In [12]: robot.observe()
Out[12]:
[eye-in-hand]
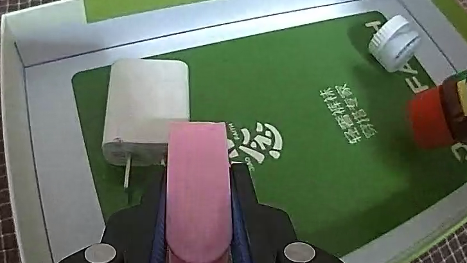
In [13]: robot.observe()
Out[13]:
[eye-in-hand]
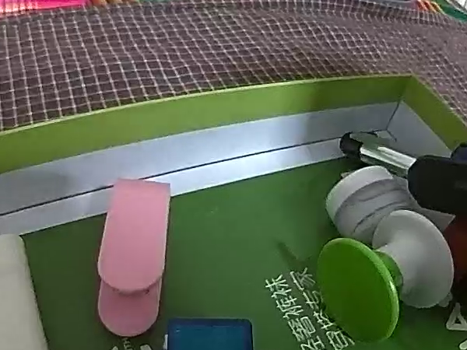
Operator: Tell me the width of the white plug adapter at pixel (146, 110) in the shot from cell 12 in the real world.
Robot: approximately 32mm
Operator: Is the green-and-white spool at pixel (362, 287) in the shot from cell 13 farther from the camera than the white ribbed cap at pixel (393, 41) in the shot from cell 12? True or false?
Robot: false
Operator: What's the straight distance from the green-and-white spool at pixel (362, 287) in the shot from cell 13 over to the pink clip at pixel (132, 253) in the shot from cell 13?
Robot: approximately 65mm
